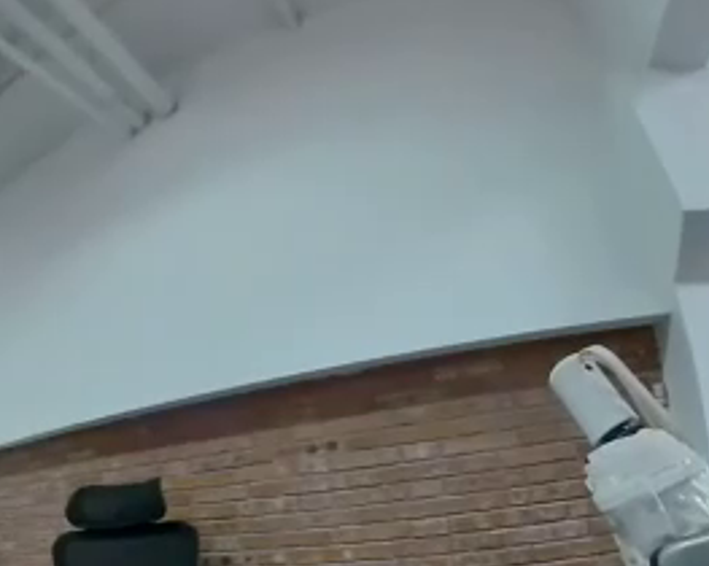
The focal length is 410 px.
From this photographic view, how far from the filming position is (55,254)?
75.94 inches

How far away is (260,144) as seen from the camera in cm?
170.8

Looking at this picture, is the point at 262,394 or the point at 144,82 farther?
the point at 144,82

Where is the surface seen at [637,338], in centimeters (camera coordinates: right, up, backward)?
(89.2, -12.1, -113.8)

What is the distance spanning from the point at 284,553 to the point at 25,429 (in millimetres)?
1442

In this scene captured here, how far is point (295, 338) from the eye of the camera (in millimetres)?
1313

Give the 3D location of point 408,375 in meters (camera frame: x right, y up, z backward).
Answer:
(0.175, -0.295, -1.295)

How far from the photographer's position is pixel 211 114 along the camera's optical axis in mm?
1897

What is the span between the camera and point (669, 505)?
16.8 centimetres

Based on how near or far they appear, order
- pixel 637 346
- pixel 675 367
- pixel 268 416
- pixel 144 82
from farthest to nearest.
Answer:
pixel 144 82
pixel 268 416
pixel 637 346
pixel 675 367

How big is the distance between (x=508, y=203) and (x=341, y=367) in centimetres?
73.9

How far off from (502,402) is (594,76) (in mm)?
1260

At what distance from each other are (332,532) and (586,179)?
142.1cm

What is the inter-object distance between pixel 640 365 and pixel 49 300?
2.492 metres

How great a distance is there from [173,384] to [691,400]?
1.674m

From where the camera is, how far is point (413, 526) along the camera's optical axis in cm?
108.8

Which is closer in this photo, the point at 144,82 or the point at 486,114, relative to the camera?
the point at 486,114

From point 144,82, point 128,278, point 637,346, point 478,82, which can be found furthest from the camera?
point 144,82

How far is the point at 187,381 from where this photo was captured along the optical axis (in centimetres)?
138.1

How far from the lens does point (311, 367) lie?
125.6cm

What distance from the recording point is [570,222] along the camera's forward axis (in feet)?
3.972

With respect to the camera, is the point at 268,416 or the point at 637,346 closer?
the point at 637,346

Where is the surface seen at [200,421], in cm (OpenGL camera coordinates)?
(-60.2, -50.4, -146.4)
